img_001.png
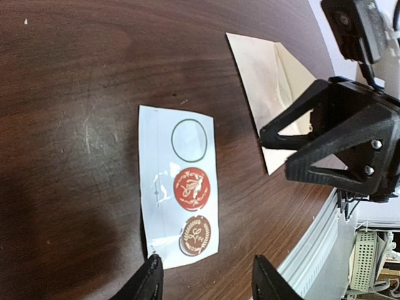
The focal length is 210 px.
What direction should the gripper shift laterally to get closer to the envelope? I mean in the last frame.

right

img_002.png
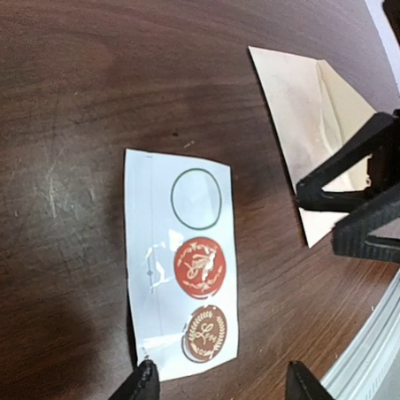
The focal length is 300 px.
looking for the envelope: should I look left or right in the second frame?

right

